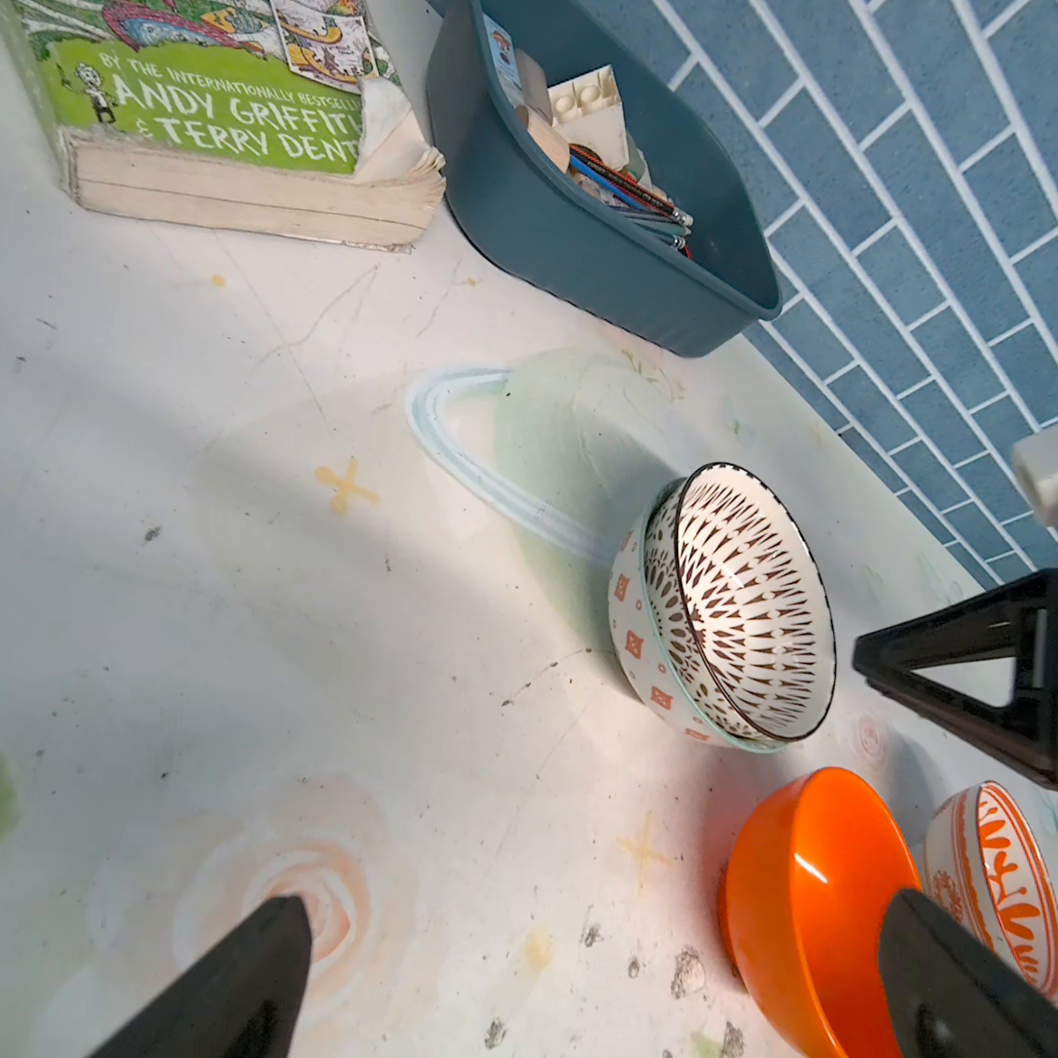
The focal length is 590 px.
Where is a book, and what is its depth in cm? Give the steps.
Pixel: (219, 112)
Opposite edges: (41, 124), (416, 124)
Span in the image = 416 - 41 = 375 px
Physical span ~ 12.6 cm
Distance = focal length * physical span / span in the image = 590 * 12.6 / 375 = 19.8 cm
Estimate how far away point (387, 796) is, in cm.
19.4
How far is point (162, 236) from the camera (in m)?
0.205
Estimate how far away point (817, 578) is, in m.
0.292
